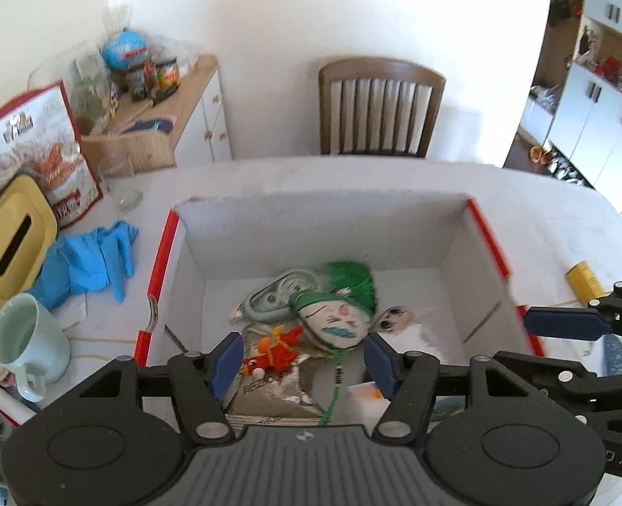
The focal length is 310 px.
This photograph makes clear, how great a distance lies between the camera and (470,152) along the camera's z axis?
1266 millimetres

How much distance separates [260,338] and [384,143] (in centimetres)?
105.1

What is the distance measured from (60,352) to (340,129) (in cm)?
105.5

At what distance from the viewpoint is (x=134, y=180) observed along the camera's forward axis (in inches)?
16.22

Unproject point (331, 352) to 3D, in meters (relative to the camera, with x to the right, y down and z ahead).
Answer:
(0.017, 0.081, 0.245)

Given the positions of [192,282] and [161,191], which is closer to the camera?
[192,282]

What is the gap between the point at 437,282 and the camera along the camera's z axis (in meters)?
0.33

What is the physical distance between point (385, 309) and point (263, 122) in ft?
3.21

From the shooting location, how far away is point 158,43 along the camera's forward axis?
731 mm

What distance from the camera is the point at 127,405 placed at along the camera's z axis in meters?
0.06

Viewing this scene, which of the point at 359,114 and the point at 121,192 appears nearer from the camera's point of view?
the point at 121,192

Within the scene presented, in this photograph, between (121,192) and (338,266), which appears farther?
(121,192)

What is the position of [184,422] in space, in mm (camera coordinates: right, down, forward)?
(-29, 39, 60)

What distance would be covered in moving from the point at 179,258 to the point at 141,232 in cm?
17.8

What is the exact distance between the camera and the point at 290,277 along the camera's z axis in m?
0.32

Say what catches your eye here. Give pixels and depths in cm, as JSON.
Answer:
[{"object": "box", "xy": [320, 237], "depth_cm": 30.0}]

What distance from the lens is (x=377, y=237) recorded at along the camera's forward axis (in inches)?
12.00

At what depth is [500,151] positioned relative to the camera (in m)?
1.26
